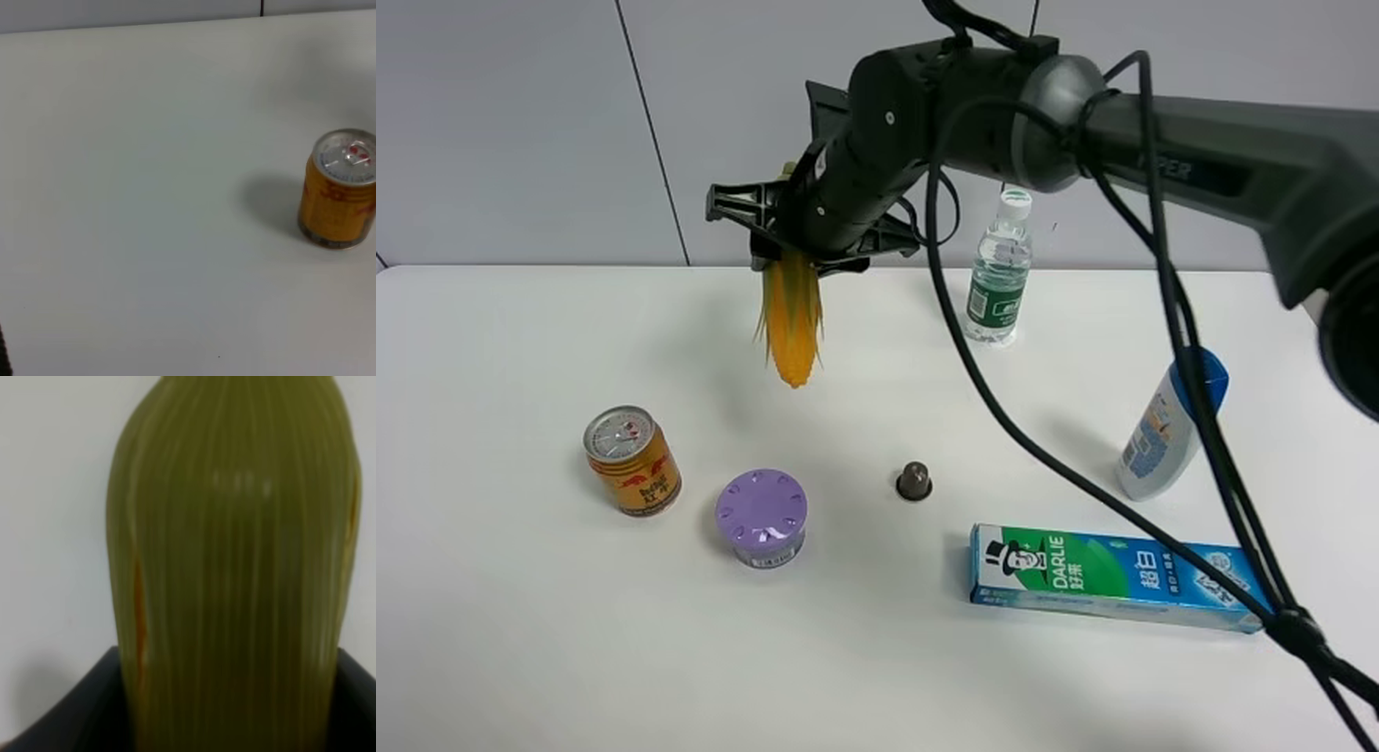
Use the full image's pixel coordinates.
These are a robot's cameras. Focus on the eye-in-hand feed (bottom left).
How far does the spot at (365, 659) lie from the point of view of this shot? About 11.0 inches.
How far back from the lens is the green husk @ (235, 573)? About 3.2 inches.
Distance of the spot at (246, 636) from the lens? About 3.3 inches.
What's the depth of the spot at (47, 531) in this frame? About 14.5 inches.
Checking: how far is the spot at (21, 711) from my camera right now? About 14.2 inches.
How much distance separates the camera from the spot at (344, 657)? About 4.2 inches.
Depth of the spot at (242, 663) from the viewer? About 3.4 inches.
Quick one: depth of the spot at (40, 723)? About 3.4 inches.
